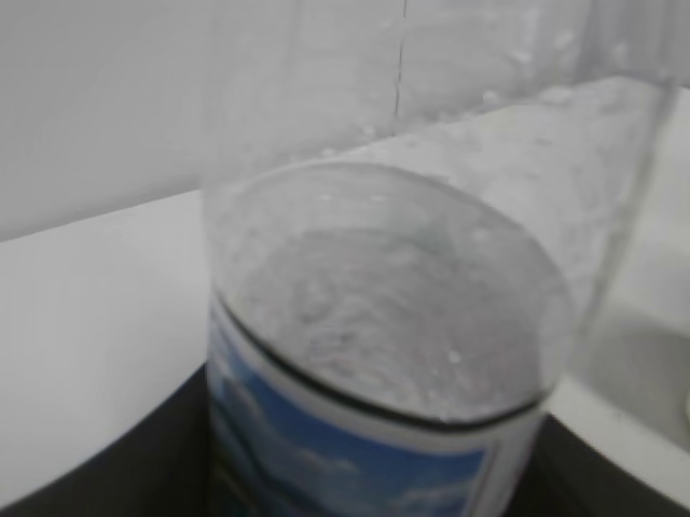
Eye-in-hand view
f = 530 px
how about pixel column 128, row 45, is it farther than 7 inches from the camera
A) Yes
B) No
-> A)
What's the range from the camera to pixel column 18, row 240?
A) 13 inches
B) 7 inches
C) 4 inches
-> A)
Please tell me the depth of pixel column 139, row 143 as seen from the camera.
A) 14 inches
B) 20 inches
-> A)
